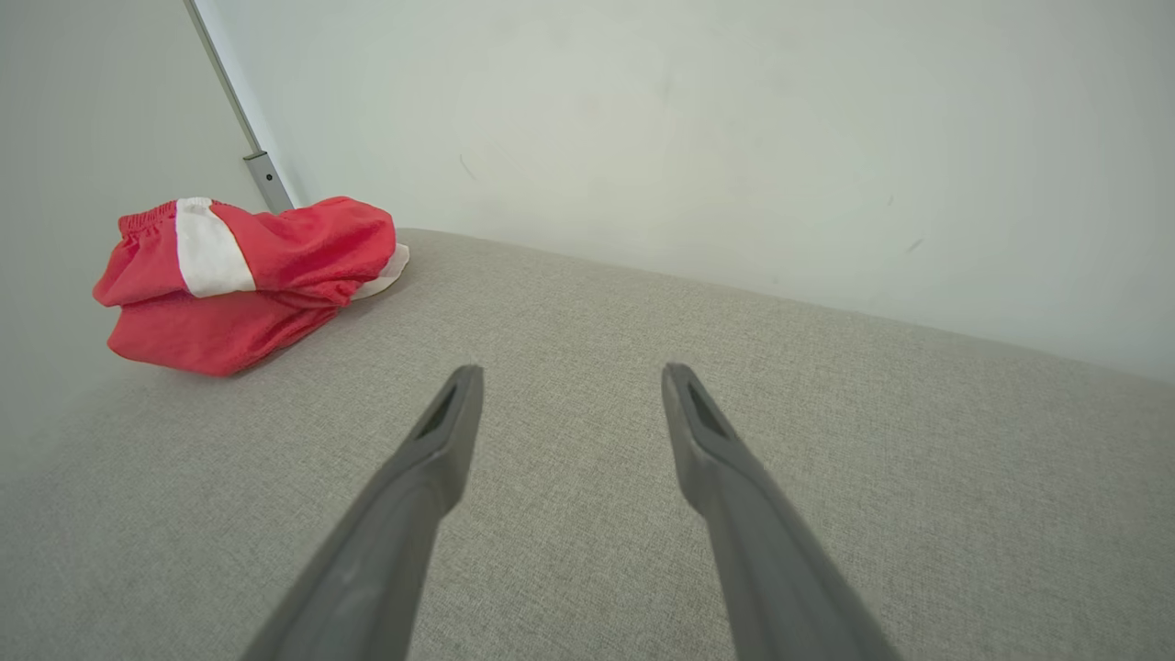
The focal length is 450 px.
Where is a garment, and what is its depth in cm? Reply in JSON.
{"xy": [230, 278], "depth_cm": 30.0}
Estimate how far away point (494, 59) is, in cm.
53.7
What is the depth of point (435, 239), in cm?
51.5
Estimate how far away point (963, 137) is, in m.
0.361
